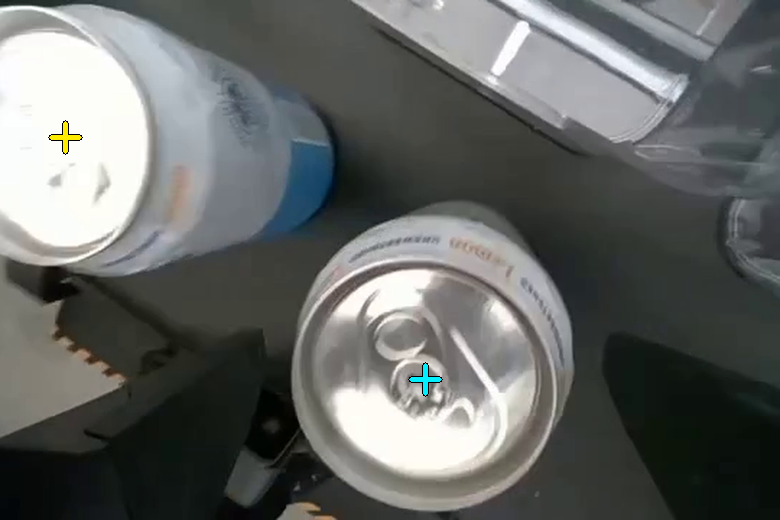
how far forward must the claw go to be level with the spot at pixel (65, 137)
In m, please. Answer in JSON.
{"value_m": 0.01}
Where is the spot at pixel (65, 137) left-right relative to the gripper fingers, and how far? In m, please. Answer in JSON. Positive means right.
{"right_m": -0.08}
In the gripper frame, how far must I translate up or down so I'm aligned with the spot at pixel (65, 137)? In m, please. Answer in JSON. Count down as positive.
{"down_m": -0.05}
